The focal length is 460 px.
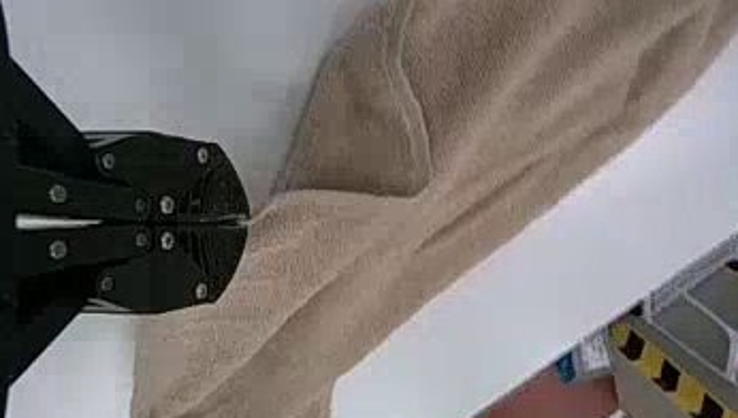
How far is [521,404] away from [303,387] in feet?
6.820

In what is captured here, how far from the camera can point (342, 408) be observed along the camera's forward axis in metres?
0.370

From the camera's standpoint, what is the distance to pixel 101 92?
215 millimetres

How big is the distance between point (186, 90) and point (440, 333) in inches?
10.17

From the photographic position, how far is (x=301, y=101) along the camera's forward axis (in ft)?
0.815

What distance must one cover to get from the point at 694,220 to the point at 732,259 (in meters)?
2.139

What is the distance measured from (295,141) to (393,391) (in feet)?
0.774

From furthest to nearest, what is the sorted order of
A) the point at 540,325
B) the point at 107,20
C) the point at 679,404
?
1. the point at 679,404
2. the point at 540,325
3. the point at 107,20

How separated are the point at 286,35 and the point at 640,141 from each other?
28.5cm

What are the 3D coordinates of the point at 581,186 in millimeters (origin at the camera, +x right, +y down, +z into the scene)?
(166, -18, 351)

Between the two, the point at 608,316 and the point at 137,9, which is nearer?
the point at 137,9

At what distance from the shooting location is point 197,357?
283 millimetres

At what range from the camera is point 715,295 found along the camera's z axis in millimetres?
1960

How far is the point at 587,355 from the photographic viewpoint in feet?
6.192

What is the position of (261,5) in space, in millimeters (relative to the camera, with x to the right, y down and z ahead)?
(-50, -95, 221)

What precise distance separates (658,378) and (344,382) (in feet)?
6.670

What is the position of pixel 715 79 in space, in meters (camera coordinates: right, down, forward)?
(0.277, -0.103, 0.349)

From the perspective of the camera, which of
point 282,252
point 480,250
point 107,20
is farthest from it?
point 480,250

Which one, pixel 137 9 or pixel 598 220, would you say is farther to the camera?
pixel 598 220

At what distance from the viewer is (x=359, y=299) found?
1.051 ft

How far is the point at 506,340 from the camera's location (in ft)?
1.329

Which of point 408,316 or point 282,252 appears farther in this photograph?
point 408,316

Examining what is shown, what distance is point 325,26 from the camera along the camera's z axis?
9.23 inches
